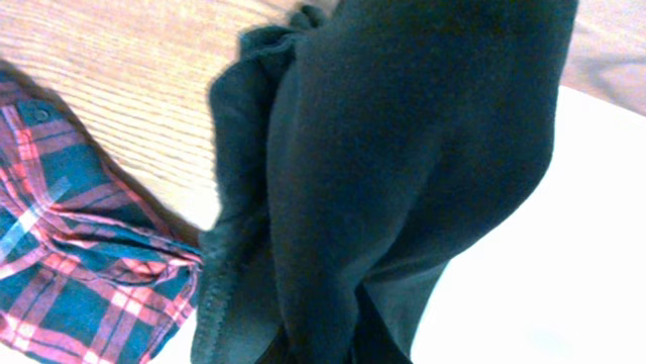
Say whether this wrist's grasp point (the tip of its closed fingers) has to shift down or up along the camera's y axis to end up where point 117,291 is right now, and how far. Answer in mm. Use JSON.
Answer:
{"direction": "down", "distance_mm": 71}

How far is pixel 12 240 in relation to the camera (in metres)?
0.304

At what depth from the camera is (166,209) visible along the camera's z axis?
35.1 cm

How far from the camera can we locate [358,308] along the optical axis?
75 mm

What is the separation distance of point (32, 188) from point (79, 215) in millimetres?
52

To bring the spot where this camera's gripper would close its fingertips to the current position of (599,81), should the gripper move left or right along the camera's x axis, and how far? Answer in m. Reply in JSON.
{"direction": "right", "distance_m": 0.310}

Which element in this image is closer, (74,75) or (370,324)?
(370,324)

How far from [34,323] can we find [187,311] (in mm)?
133

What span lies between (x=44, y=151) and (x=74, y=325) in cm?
17.0

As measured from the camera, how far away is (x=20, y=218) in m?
0.305

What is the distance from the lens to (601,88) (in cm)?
36.6

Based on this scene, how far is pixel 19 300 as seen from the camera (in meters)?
0.308

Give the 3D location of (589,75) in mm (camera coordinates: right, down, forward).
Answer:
(298, -121, 365)

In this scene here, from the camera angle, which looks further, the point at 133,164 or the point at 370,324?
the point at 133,164

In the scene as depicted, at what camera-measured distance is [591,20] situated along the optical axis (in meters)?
0.365

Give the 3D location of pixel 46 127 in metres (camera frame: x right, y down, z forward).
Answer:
(-0.276, -0.054, 0.322)

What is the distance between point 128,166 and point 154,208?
5.3 centimetres

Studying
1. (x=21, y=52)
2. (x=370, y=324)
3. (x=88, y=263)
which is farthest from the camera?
(x=21, y=52)

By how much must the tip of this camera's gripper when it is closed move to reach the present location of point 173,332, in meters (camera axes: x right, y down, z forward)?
(-0.162, 0.126, 0.253)

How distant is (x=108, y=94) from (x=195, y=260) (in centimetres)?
20.0

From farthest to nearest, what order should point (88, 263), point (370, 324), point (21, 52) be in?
point (21, 52) → point (88, 263) → point (370, 324)

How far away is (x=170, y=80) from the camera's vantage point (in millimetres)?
349

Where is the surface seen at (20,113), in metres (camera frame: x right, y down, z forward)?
(-0.291, -0.066, 0.310)

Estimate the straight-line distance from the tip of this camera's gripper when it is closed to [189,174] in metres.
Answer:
0.297

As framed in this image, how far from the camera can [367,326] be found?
6.7cm

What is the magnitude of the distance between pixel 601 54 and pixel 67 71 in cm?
58.7
